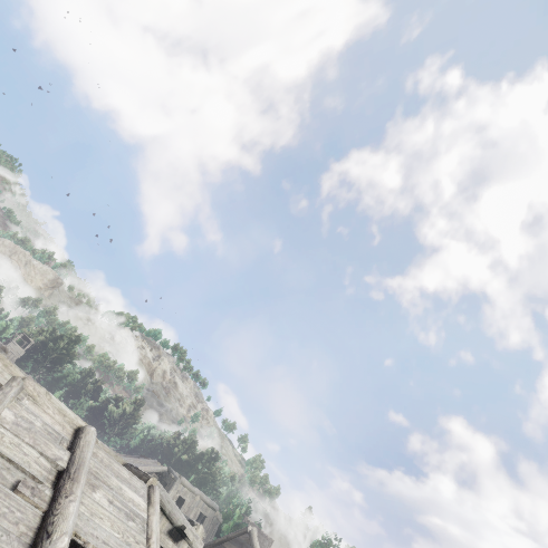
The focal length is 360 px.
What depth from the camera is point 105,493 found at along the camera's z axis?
7567 mm

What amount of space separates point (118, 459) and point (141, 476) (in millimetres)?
1695

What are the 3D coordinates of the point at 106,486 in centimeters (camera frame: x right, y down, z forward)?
(-396, 500, 780)

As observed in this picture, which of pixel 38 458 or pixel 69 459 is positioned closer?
pixel 38 458

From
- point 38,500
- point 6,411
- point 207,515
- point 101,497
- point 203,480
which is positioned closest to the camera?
point 38,500

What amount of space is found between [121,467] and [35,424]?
2608 millimetres

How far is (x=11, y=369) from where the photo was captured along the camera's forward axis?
799 cm

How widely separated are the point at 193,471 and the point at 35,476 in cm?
8128

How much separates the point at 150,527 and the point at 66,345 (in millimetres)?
78449

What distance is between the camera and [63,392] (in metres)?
68.2

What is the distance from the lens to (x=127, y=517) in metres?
7.58

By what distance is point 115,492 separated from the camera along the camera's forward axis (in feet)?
25.8

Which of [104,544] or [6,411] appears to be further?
[6,411]

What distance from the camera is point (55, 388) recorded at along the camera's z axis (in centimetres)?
7407

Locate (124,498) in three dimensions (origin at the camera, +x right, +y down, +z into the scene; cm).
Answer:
(-362, 541, 799)

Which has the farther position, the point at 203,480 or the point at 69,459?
the point at 203,480

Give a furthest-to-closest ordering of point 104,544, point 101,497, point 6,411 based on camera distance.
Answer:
point 101,497
point 6,411
point 104,544

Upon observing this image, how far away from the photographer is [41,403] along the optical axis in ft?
26.5

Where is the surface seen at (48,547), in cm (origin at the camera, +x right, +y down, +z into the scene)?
(-352, 427, 504)

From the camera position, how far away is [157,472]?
1120 inches

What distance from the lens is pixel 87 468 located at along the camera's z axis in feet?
23.8

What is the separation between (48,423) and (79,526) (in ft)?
8.53

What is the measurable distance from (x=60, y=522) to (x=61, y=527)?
0.09 meters
